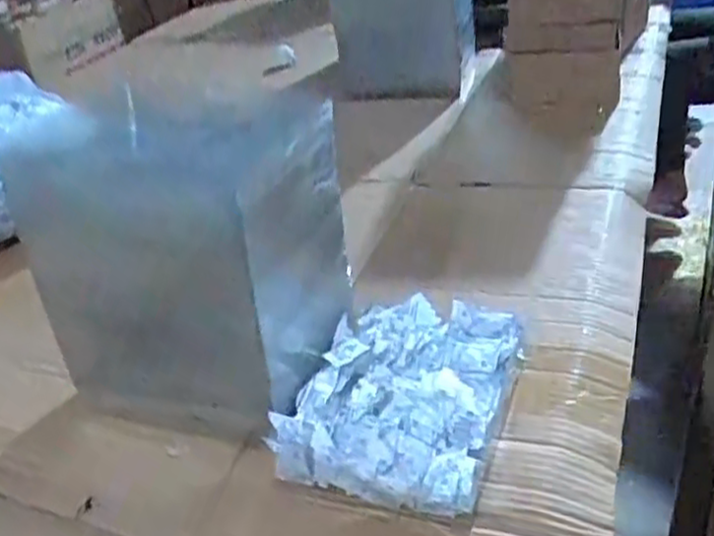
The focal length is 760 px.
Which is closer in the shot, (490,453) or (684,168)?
(490,453)

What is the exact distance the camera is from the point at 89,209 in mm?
587

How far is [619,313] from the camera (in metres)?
0.729

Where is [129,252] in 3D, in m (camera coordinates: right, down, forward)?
(-0.176, -0.012, 0.594)

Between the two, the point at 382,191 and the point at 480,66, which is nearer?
the point at 382,191

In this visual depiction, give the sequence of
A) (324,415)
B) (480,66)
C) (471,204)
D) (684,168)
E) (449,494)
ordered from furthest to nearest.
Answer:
(684,168)
(480,66)
(471,204)
(324,415)
(449,494)

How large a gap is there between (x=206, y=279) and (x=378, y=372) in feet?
0.540

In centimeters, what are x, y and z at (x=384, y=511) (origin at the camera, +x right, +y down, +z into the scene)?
(2.1, 18.1, 56.7)

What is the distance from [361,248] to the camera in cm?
114.9

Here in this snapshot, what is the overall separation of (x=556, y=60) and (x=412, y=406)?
0.701m

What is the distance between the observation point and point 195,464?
0.627 m

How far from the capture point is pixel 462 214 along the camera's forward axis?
103.0cm

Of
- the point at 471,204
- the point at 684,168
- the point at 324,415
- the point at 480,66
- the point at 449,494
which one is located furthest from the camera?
the point at 684,168

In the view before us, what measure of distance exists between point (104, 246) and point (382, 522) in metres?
0.300

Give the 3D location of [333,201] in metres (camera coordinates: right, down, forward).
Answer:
(-0.021, -0.059, 0.673)

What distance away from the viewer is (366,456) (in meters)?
0.565

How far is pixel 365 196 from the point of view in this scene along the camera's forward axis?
3.506 feet

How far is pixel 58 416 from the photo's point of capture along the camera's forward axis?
671 millimetres

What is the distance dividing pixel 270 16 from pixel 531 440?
0.975 meters

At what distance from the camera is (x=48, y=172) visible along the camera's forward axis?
0.582m

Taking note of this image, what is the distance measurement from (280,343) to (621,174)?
20.26 inches

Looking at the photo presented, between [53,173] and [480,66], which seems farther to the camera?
[480,66]

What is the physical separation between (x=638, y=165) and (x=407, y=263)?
1.102 feet
